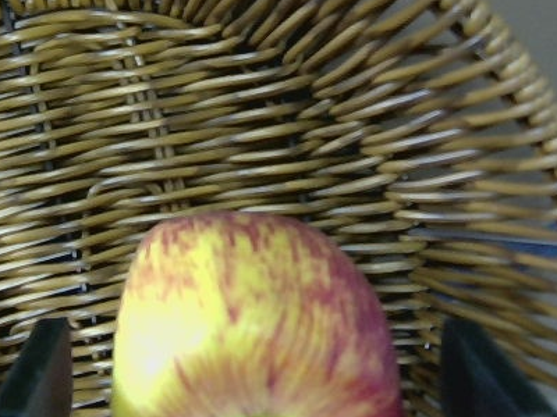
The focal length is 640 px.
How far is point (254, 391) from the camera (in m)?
0.118
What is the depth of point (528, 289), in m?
0.158
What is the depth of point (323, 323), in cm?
12.0
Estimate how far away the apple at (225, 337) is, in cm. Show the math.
True size ≈ 5.4 cm
Edge pixels: (116, 337), (390, 337)
Size in the image = 390 - 116 = 274 px
Distance from the camera = focal length * true size / size in the image = 640 * 5.4 / 274 = 12.6 cm
